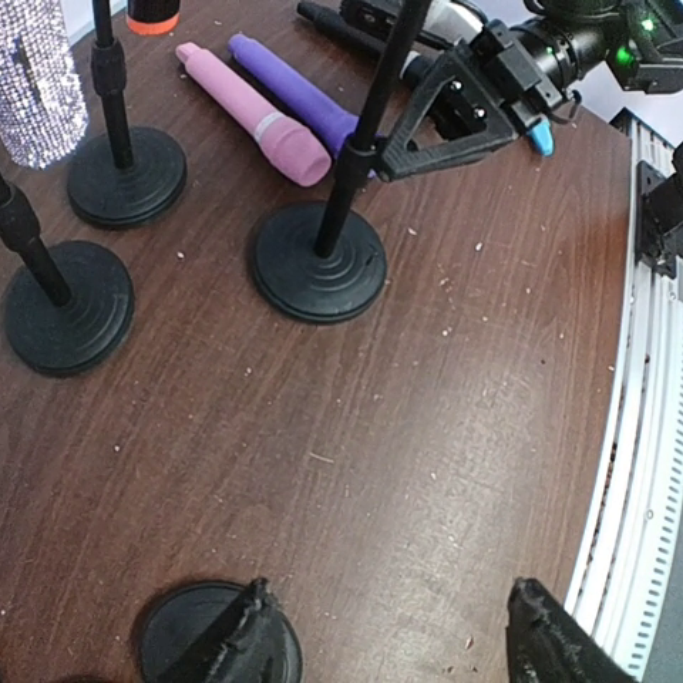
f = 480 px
Along the gripper's own axes, the black stand pole at <127, 177> is offset from the fingertips by 0.224 meters left, 0.082 meters up and 0.306 meters forward.
The approach-axis offset between the TCP and the glitter microphone at <34, 71> is 0.072 meters.
The gap between the jaw tips and the purple microphone at <316, 110> is about 0.430 meters.
Measured against the claw, the glitter microphone at <34, 71> lies left.
You point straight at the pink microphone at <288, 143> after moving 0.093 meters left and 0.097 meters up.
